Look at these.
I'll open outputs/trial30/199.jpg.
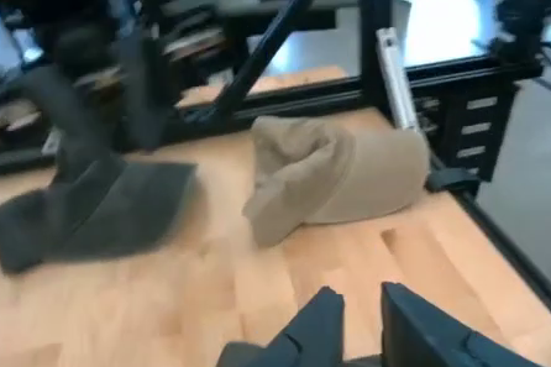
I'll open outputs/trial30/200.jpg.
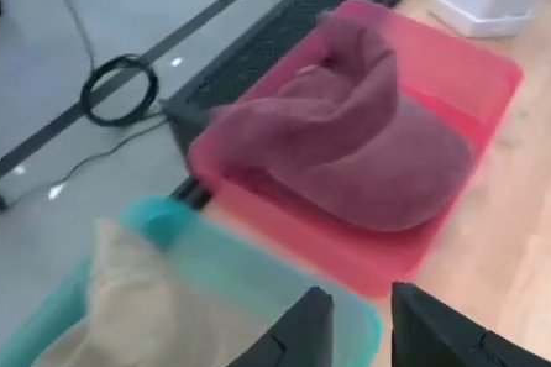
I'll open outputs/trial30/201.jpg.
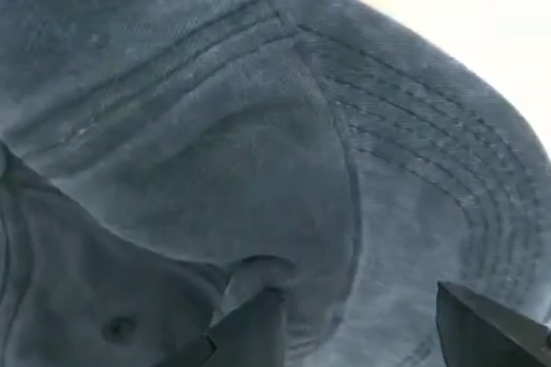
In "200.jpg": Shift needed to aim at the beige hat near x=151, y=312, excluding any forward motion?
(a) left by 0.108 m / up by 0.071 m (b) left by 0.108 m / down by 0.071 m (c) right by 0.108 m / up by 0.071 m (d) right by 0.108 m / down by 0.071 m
b
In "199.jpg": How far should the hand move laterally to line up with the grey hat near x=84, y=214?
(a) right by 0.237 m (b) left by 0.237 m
b
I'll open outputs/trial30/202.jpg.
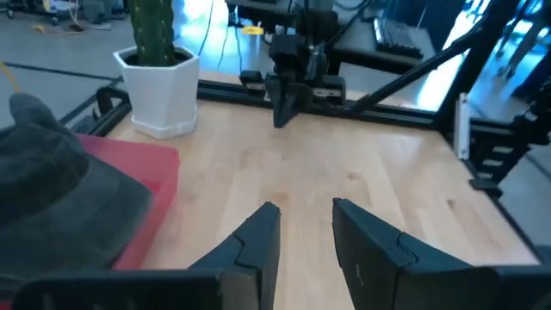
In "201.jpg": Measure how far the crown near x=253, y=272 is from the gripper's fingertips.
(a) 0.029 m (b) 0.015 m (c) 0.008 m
a
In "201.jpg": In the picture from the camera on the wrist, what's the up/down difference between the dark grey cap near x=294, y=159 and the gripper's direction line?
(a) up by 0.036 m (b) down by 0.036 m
a
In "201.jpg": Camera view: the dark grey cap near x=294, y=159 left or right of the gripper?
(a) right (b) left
b
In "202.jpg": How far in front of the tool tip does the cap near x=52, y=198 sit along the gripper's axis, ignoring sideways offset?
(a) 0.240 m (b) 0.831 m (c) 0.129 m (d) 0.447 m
c
